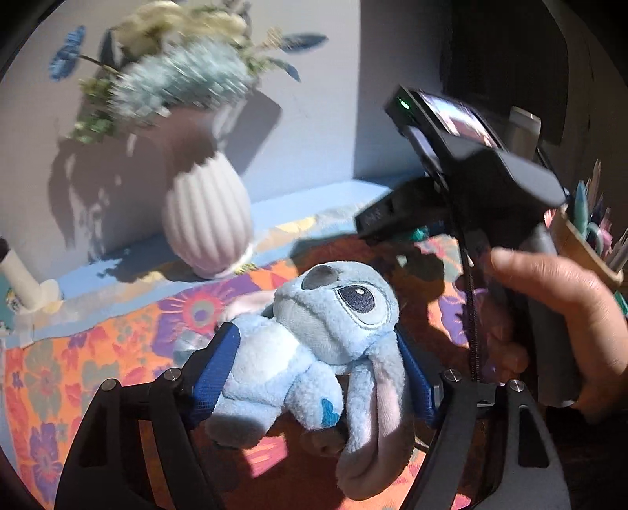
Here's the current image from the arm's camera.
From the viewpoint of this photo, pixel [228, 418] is 8.5 cm away.
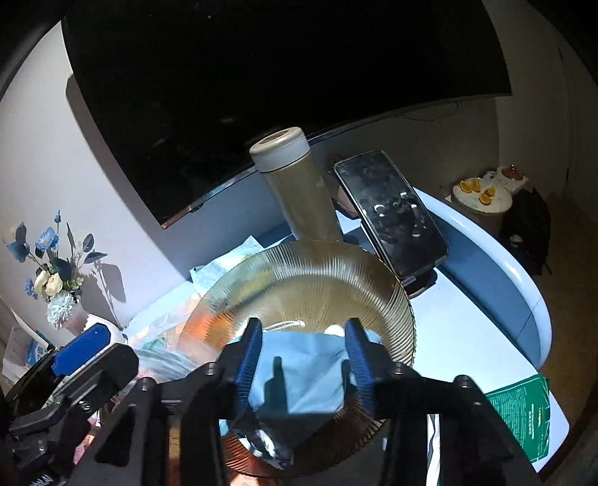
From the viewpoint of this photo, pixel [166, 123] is 22.5 cm away.
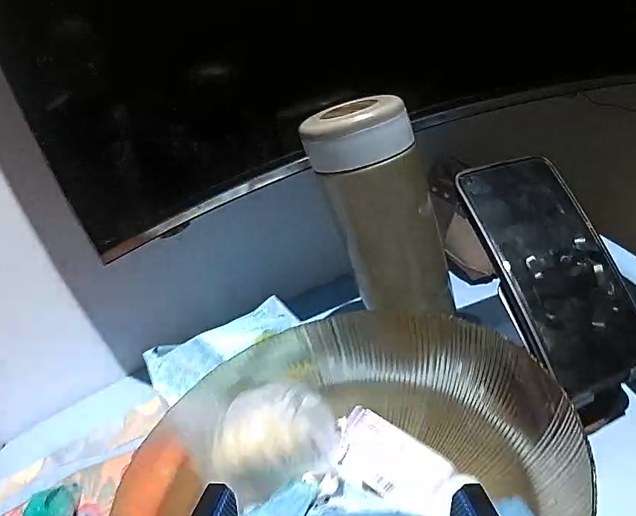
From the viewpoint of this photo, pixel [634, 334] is 23.5 cm away.
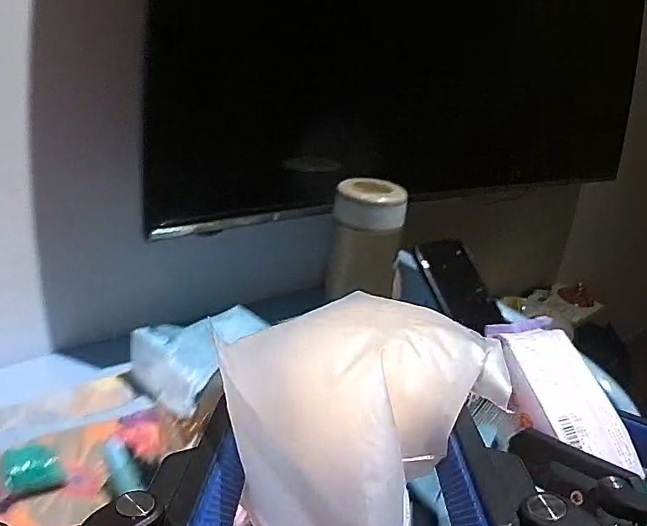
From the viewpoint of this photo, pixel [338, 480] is 9.5 cm away.
